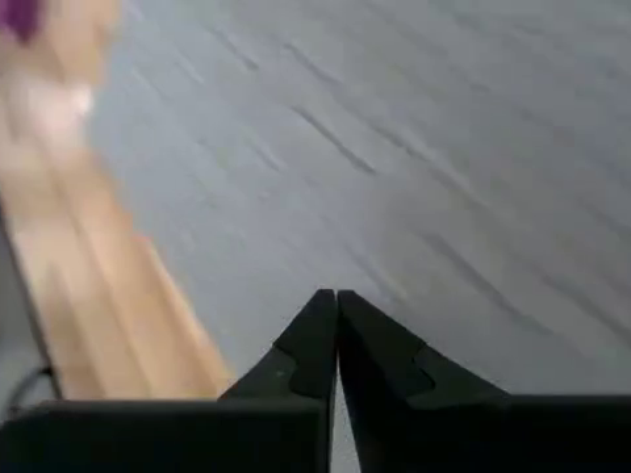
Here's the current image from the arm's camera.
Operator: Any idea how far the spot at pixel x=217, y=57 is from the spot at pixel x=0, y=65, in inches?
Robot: About 9.6 inches, straight-line.
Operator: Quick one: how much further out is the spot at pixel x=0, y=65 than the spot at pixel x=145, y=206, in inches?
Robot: Looks like 4.2 inches.
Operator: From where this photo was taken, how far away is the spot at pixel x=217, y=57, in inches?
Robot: About 6.0 inches.
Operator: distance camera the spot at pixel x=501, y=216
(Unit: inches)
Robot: Around 3.8 inches.
